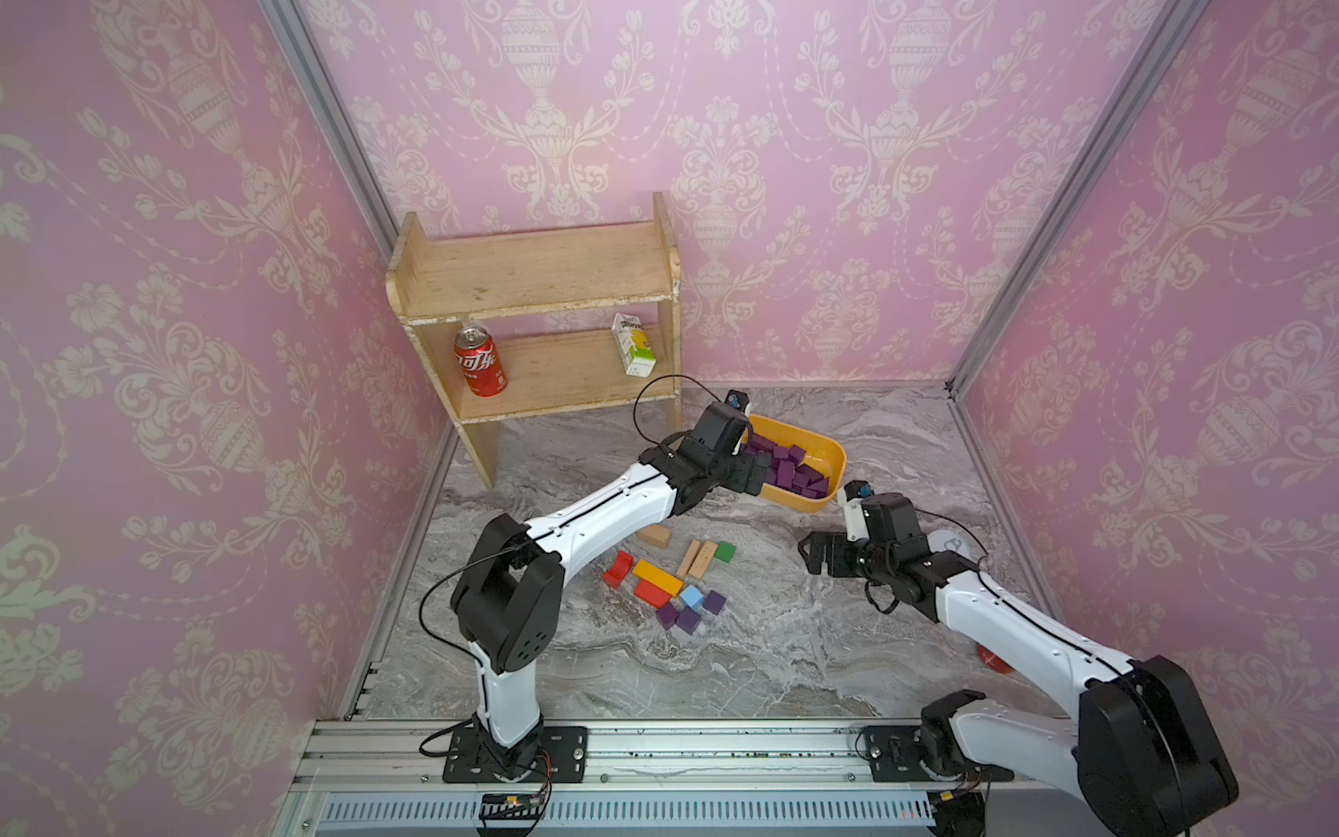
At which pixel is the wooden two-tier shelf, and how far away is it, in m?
(523, 324), 1.133 m
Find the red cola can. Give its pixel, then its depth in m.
(476, 354), 0.839 m
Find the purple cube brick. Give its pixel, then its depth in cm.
(687, 619), 86.2 cm
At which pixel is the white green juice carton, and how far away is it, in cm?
(637, 358), 90.5 cm
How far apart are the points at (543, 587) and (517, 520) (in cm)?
58.0
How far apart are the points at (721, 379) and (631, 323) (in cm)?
35.4
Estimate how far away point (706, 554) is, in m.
0.944
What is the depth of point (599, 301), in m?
0.749
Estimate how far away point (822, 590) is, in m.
0.917
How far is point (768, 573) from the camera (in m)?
0.936
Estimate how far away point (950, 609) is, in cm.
58.6
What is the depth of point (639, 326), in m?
0.974
